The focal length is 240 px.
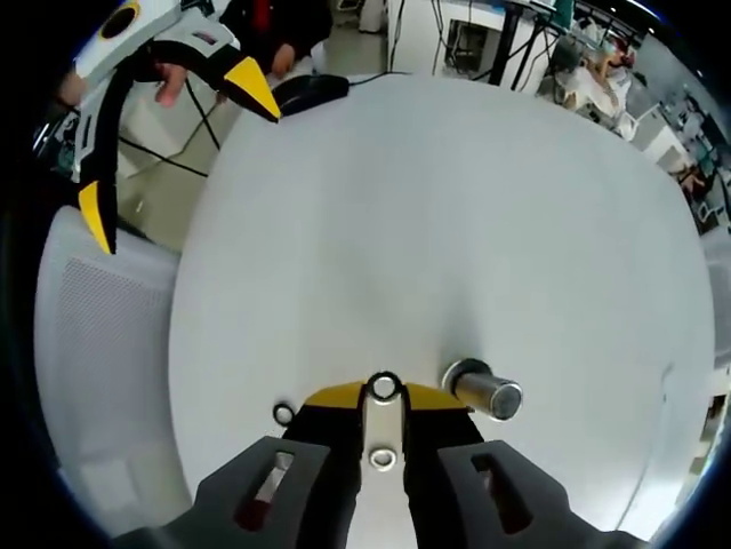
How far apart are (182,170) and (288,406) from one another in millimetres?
1836

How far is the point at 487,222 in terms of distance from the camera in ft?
0.591

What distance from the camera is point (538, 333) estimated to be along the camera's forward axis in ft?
0.499

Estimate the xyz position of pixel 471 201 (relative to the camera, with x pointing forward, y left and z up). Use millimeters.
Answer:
(186, -82, 66)

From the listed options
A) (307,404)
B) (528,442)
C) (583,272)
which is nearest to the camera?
(307,404)

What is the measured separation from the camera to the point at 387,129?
0.215 m

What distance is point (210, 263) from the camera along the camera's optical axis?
7.19 inches

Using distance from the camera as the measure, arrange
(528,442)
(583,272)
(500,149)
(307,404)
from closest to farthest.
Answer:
(307,404) < (528,442) < (583,272) < (500,149)

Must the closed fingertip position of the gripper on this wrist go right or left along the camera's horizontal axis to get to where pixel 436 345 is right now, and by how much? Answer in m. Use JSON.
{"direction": "right", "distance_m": 0.038}

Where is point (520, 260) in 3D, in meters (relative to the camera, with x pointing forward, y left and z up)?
(0.170, -0.117, 0.016)

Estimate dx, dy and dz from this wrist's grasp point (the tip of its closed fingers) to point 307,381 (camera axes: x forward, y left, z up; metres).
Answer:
(0.026, 0.050, -0.008)

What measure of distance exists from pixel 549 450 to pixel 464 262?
178mm

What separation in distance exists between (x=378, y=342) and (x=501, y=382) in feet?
0.286

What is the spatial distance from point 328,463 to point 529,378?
0.159m

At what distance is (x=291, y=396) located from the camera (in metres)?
0.149

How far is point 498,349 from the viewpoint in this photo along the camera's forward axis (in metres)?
0.151

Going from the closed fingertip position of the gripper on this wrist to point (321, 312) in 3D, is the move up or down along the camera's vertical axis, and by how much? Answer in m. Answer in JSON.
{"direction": "up", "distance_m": 0.039}

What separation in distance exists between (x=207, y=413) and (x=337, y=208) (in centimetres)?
20.7

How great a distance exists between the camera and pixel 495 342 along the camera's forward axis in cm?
15.3

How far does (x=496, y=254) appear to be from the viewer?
6.76 inches

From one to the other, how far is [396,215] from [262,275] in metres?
0.115

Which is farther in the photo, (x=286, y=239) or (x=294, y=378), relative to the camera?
(x=286, y=239)

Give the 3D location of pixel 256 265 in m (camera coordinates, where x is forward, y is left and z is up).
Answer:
(0.179, 0.094, 0.011)

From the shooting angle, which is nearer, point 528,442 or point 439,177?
point 528,442

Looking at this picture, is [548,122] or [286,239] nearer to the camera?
[286,239]

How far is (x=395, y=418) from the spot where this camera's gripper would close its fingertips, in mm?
36

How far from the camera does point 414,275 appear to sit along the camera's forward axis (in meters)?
0.170
